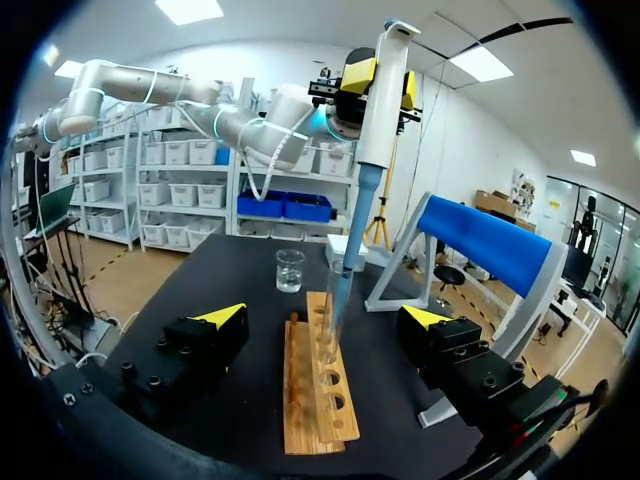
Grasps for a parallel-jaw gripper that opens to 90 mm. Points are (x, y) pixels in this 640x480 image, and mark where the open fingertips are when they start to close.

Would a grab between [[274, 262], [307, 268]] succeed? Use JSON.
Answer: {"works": true}

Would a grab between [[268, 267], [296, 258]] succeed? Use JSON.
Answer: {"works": true}

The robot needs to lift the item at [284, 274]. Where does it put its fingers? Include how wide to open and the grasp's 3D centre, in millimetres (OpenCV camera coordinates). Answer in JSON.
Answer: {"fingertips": [[271, 265], [308, 269]], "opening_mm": 85, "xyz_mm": [-78, 75, 470]}

